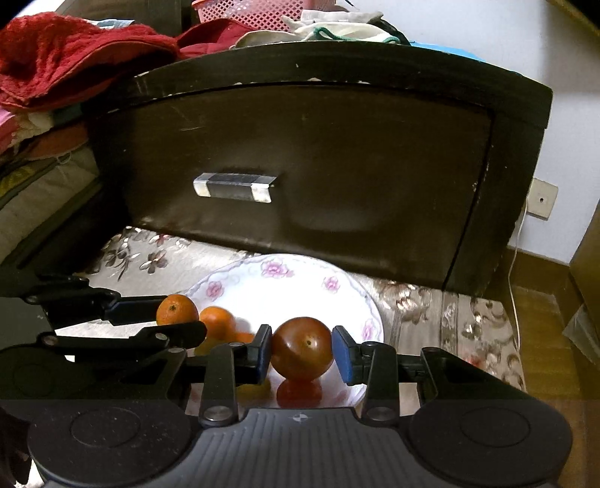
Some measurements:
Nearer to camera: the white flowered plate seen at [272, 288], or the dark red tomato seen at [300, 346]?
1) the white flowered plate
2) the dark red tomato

2

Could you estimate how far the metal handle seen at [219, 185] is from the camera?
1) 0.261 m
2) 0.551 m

1

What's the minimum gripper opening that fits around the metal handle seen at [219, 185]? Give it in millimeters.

26 mm

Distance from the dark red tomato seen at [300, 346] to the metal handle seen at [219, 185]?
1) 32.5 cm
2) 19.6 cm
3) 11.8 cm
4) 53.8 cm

2

